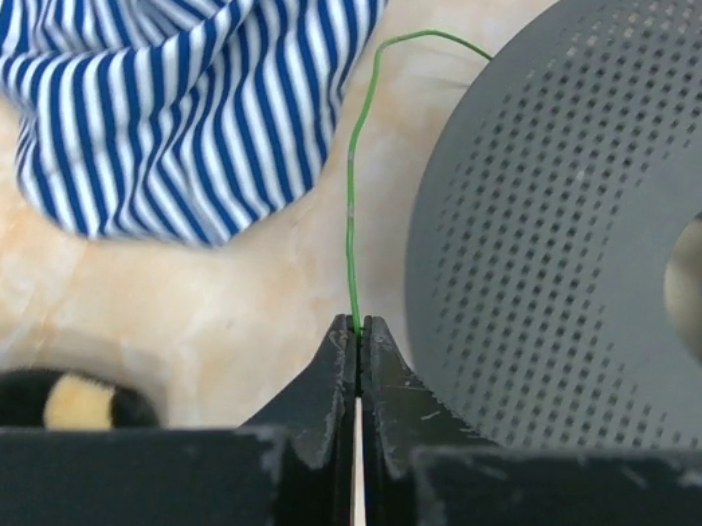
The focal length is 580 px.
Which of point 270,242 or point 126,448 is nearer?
point 126,448

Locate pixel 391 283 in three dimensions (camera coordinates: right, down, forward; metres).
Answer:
(0.016, 0.008, 0.236)

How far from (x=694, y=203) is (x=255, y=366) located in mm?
170

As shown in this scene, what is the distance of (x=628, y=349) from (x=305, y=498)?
0.456 feet

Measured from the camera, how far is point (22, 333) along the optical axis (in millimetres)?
261

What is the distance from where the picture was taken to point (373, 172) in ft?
0.785

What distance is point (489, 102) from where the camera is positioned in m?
0.167

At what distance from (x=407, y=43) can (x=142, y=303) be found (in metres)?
0.158

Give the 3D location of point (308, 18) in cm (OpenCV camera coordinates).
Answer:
(-1.5, -8.8, 20.8)

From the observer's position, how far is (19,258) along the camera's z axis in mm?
263

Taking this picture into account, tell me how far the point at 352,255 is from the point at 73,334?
0.424ft

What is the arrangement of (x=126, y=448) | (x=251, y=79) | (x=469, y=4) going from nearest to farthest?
(x=126, y=448) → (x=251, y=79) → (x=469, y=4)

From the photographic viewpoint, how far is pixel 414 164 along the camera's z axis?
9.32 inches

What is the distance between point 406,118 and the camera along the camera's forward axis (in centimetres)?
23.8

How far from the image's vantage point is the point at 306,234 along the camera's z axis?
0.242m

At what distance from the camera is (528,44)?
0.166 m

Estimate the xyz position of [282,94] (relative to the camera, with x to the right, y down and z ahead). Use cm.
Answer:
(-2.5, -6.1, 21.1)

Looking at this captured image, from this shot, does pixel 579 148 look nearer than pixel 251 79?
Yes

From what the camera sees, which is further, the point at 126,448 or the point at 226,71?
the point at 226,71

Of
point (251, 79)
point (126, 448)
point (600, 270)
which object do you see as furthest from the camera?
point (251, 79)

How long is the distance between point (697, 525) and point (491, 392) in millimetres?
136

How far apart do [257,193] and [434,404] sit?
0.501 feet

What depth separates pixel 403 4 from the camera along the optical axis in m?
0.241
